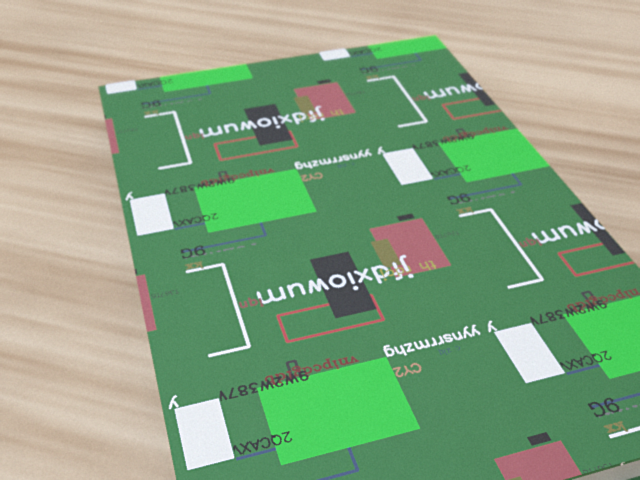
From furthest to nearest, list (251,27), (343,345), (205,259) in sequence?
(251,27) > (205,259) > (343,345)

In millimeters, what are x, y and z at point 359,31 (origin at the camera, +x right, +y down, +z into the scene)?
(16, -84, 334)

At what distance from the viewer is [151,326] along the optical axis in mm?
195

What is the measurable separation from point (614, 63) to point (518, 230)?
0.418ft

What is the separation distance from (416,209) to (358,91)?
64 mm

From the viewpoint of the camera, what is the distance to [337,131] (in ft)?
0.84

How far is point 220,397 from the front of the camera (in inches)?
7.05

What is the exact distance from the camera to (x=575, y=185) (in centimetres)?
25.6

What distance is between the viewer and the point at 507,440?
171 mm

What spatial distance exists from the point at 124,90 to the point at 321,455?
15.7cm

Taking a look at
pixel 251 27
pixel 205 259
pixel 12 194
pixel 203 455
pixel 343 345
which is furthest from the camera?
pixel 251 27

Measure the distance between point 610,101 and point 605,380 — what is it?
0.14 meters

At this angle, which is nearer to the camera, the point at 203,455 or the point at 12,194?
the point at 203,455

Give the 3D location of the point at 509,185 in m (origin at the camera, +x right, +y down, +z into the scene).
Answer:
(0.054, -0.016, 0.236)

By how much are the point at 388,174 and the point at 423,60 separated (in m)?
0.07

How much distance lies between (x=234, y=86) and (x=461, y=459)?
0.515 ft

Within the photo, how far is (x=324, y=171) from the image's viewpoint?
241 mm

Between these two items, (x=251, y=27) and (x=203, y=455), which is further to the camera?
(x=251, y=27)

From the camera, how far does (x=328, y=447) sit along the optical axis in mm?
169

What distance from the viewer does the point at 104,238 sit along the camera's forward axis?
23.8 centimetres

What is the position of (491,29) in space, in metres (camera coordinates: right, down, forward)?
(0.070, -0.085, 0.335)

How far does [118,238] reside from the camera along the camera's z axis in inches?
9.37

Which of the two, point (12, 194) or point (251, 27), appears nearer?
point (12, 194)
